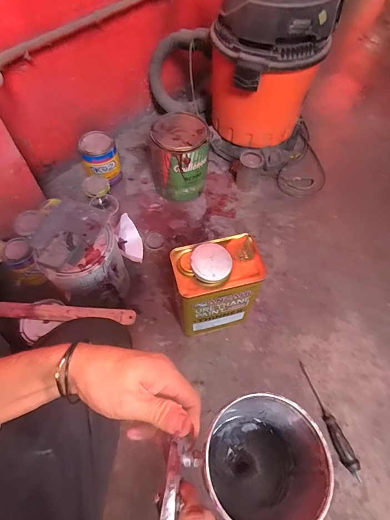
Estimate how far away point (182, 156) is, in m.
0.835
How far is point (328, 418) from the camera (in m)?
0.654
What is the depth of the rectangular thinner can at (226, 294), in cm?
66.4
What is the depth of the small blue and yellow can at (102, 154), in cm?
95.1
